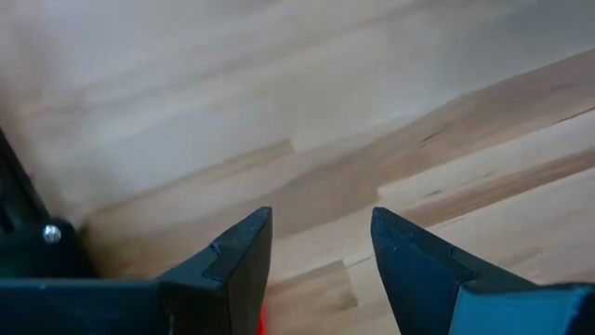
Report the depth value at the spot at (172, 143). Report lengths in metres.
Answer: 0.204
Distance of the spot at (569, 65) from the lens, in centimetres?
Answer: 21.7
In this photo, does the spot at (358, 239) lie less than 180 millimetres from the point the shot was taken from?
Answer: Nope.
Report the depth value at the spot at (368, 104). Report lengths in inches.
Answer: 8.3
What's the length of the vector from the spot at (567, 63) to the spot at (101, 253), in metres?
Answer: 0.364
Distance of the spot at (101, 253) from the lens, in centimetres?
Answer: 21.5
